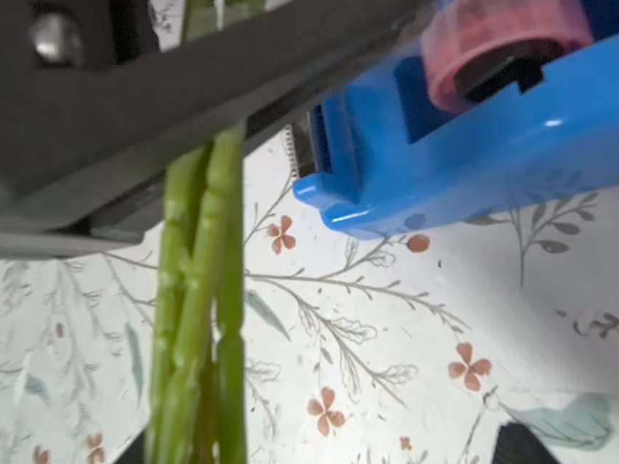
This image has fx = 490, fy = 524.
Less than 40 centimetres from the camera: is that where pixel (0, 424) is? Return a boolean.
True
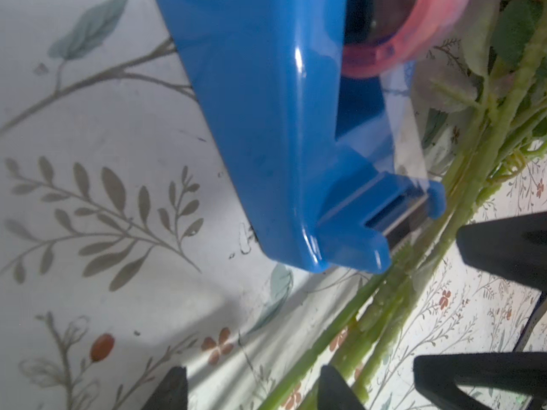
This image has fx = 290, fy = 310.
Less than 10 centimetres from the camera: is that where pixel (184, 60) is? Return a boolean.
True
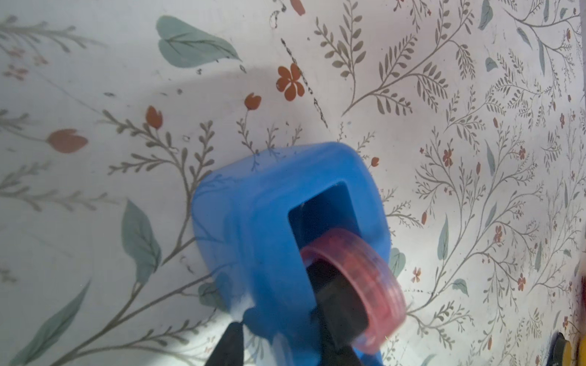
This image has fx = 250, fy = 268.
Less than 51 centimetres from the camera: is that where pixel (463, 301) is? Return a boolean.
True
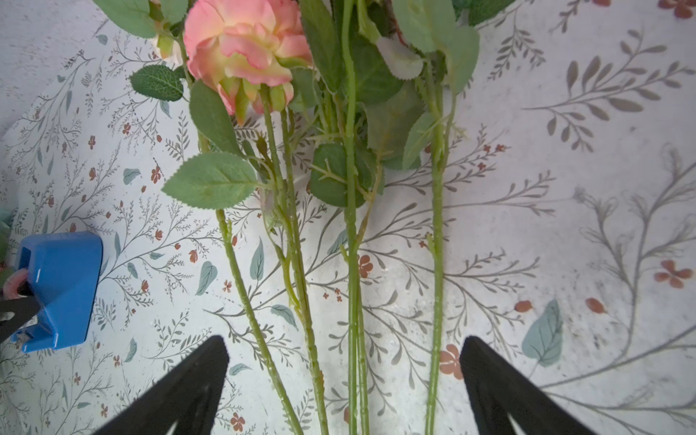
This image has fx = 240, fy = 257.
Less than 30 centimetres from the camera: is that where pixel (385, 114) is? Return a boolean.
True
